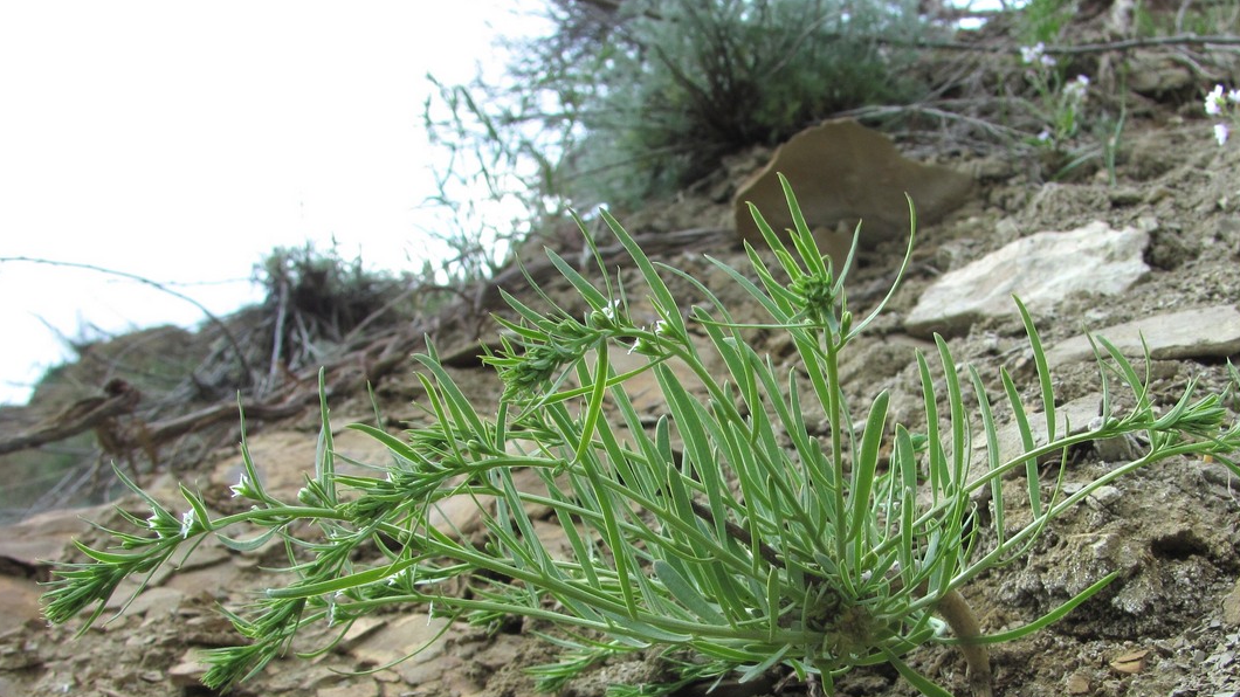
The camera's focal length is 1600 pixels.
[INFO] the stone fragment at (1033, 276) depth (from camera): 53.4 centimetres.
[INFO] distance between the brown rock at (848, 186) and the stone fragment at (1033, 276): 9.8 centimetres.
